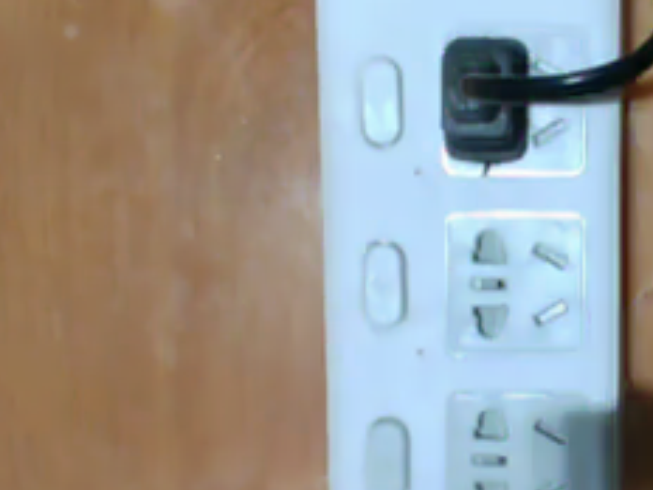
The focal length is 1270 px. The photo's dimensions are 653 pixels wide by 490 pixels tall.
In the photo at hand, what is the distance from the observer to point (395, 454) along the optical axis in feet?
0.973

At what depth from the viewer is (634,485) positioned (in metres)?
0.317

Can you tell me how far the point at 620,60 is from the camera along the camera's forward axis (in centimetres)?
28.0

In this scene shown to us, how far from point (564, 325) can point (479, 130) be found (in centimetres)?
4.8

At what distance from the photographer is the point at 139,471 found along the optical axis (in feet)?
1.133

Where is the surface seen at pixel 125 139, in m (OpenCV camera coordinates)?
(-0.049, -0.026, 0.337)

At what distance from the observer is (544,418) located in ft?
0.948

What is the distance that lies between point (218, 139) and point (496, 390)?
0.098m

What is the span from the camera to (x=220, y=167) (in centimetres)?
33.3

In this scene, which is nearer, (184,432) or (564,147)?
(564,147)

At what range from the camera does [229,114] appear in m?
0.331

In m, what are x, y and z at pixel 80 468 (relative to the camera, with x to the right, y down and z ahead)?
(-0.063, 0.059, 0.349)

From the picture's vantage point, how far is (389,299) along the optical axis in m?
0.294

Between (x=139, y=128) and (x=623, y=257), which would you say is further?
(x=139, y=128)

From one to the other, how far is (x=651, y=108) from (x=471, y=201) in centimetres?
5.6

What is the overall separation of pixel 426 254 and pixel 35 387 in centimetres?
11.8

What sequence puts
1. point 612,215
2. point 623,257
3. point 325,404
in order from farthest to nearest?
point 325,404
point 623,257
point 612,215

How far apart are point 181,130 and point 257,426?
78 mm

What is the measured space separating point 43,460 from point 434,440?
11.3 cm

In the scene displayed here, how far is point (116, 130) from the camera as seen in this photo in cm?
33.8

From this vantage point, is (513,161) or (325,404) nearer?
(513,161)

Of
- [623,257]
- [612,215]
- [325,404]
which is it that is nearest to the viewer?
[612,215]

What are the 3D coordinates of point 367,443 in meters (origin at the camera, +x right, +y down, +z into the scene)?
(0.009, 0.046, 0.298)
